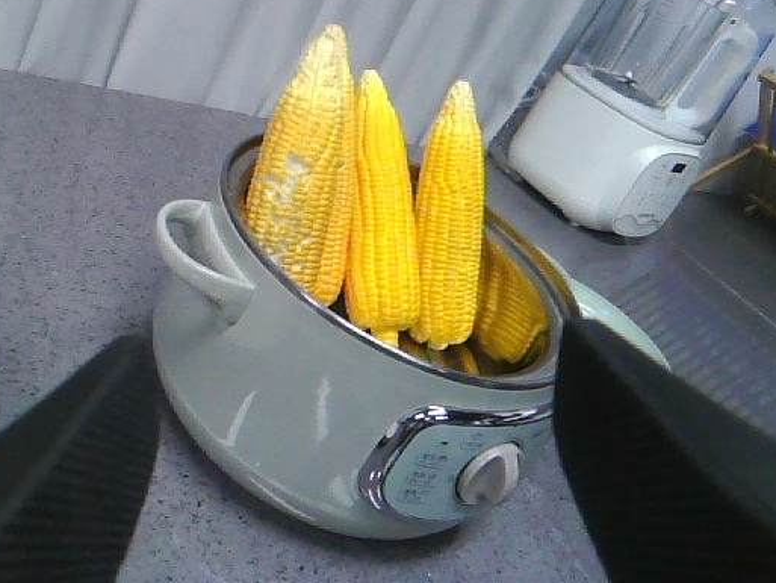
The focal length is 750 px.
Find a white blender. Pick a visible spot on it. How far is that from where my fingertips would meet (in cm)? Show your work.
Where the fingertips would meet: pixel (355, 376), depth ≈ 12.0 cm
White blender: pixel (610, 140), depth ≈ 95.9 cm
Ahead = object depth - fingertip depth = 95.9 - 12.0 = 83.9 cm
Right of the fingertips ≈ 32.7 cm
Down from the fingertips ≈ -9.3 cm
Total distance = √(ahead² + right² + down²) = √(83.9² + 32.7² + (-9.3)²) = 90.5 cm
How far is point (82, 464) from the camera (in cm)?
9.0
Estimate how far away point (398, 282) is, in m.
0.474
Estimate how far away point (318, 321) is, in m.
0.349
